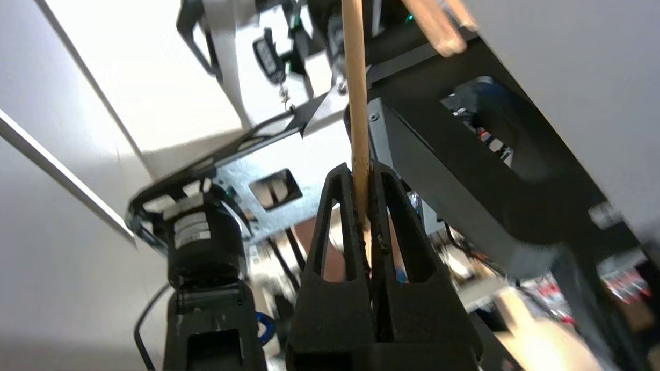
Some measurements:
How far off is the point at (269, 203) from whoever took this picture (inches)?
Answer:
Approximately 17.6 inches
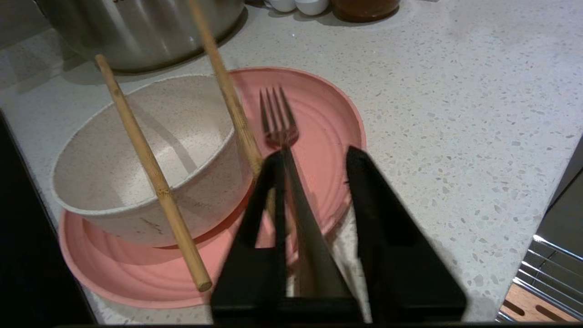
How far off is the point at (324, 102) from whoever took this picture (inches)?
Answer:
Approximately 8.9 inches
